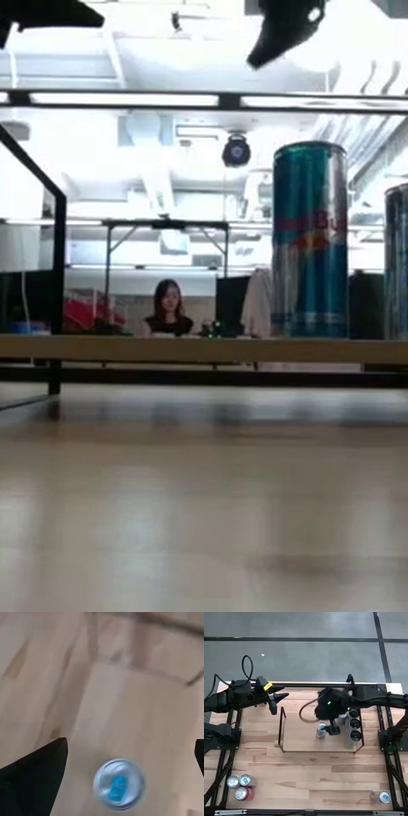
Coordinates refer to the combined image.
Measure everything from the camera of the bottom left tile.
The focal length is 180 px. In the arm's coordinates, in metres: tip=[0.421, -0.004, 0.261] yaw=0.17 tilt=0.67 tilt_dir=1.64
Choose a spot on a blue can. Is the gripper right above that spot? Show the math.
Blue can: pixel (119, 783)
Going straight down, the gripper lands at: (114, 762)
Gap right in the image ≈ 0.009 m
Gap up in the image ≈ -0.035 m
Image right, in the arm's axes = (cos(yaw), sin(yaw)) = (cos(0.17), sin(0.17)) = (0.986, 0.169)
Image up, in the arm's axes = (-sin(yaw), cos(yaw)) = (-0.169, 0.986)
Move = gap right × image right + gap up × image up = 0.009 × (0.986, 0.169) + (-0.035) × (-0.169, 0.986) = (0.015, -0.033) m
New position = tip + move = (0.421, -0.004) + (0.015, -0.033) = (0.436, -0.037) m
Length of the move = √(0.015² + (-0.033)²) = 0.036 m
Lined up (within 0.02 m)? 0.036 ≥ 0.02, so no
